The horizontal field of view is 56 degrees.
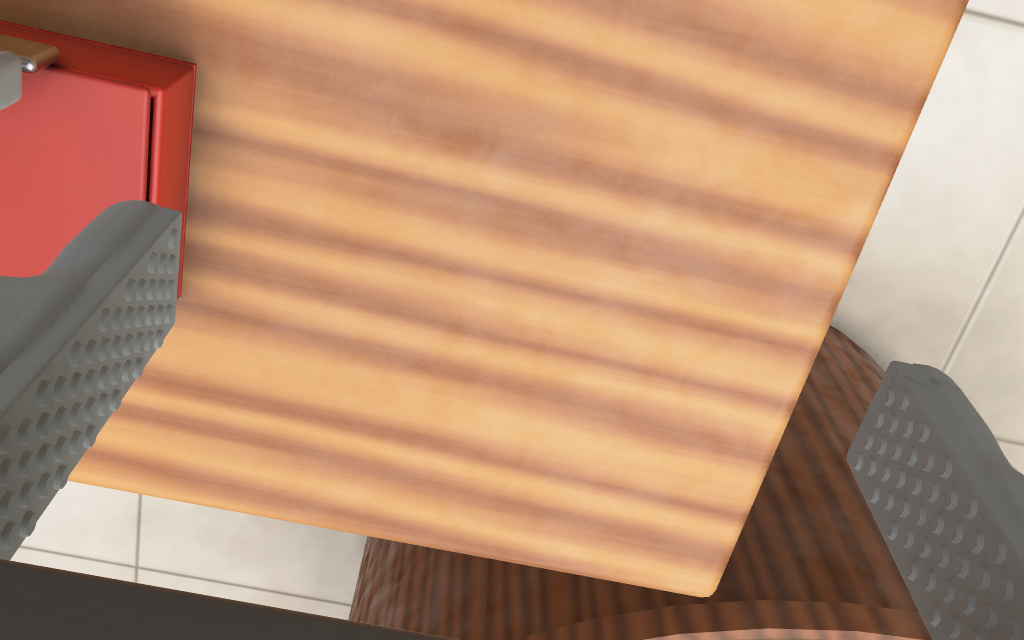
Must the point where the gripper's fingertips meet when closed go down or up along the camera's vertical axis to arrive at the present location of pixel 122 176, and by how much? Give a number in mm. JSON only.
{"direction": "up", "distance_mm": 74}

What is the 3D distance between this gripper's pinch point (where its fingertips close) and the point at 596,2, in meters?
0.374

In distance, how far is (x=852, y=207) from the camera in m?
0.535

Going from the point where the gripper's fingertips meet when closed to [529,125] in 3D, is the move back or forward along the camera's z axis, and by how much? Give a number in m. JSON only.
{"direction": "forward", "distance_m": 0.364}

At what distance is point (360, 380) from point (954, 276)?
3.617 feet

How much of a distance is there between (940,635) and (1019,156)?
138.2 cm

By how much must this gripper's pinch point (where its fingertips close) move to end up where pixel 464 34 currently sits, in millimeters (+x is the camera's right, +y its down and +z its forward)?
(-28, -150, 343)

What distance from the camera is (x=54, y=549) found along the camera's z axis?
1.686m

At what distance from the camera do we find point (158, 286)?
0.138 m

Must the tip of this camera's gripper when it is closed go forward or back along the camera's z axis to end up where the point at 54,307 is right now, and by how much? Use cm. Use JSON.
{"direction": "back", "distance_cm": 4.1}

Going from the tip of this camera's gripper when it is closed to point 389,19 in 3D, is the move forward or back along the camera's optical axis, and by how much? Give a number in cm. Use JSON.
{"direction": "forward", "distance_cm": 34.0}

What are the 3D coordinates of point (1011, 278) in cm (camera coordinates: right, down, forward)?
(72.8, -6.0, 140.7)

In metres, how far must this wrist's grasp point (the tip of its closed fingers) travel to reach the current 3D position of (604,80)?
0.378

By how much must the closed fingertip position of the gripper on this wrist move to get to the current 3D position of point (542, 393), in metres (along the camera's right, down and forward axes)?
(0.015, 0.042, 0.443)

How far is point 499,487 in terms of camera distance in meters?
0.631

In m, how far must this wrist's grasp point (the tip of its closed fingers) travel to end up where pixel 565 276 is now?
0.408

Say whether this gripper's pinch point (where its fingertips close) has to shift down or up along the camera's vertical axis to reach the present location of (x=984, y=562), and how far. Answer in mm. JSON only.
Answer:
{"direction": "down", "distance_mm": 26}

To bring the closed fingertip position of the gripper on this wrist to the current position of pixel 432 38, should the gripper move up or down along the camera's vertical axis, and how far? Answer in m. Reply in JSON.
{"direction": "up", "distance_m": 0.148}

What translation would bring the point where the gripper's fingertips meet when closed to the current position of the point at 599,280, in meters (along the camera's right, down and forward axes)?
(0.047, -0.026, 0.406)

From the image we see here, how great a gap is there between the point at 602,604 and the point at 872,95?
53.4 cm
